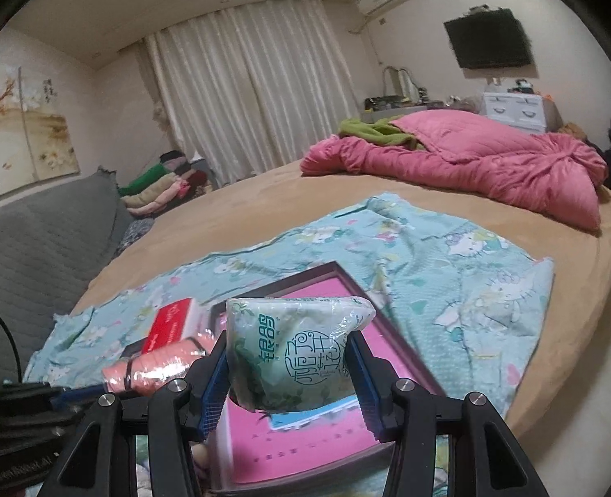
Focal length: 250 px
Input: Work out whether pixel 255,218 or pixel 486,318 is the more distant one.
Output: pixel 255,218
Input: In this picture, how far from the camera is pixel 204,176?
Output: 237 centimetres
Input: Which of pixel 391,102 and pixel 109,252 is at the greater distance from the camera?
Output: pixel 391,102
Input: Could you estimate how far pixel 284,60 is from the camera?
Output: 239 centimetres
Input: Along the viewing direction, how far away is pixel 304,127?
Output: 280 centimetres
